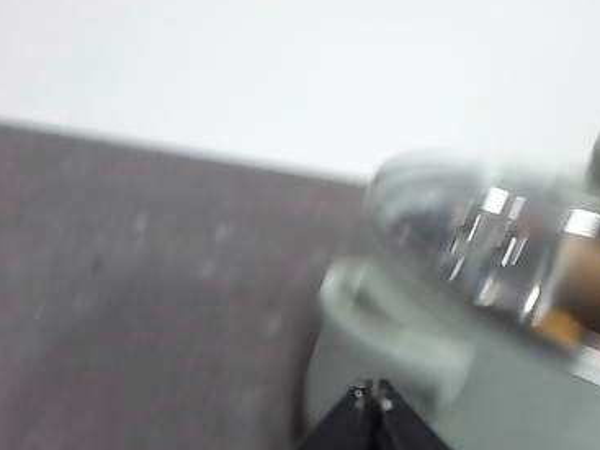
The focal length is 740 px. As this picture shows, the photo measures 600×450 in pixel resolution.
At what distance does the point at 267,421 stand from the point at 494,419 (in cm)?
16.6

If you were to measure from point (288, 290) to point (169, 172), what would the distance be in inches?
9.26

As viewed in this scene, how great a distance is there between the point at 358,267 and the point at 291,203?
411 mm

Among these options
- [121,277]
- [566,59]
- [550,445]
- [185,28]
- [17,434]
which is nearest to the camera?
[550,445]

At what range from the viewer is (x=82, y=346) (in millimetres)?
434

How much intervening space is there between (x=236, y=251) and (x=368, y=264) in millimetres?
290

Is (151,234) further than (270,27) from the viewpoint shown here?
No

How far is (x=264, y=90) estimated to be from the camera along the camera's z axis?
0.789m

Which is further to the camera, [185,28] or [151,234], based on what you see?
[185,28]

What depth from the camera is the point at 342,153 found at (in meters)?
0.838

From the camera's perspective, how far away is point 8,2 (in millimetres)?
710

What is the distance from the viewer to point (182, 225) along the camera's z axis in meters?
0.624

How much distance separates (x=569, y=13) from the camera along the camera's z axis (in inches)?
31.58

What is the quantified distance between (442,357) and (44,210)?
0.412 meters

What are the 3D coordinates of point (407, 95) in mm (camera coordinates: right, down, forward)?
(119, -143, 819)

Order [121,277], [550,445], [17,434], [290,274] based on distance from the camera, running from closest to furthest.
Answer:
1. [550,445]
2. [17,434]
3. [121,277]
4. [290,274]

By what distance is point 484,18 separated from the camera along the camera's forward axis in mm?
793

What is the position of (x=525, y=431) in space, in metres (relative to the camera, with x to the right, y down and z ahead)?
(0.082, 0.075, 0.261)

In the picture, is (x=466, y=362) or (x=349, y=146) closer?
(x=466, y=362)

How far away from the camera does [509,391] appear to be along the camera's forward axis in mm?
262

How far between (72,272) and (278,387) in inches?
6.67

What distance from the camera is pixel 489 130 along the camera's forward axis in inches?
33.63

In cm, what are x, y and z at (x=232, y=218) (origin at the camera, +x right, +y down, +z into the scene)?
(-5.8, -0.6, 66.2)
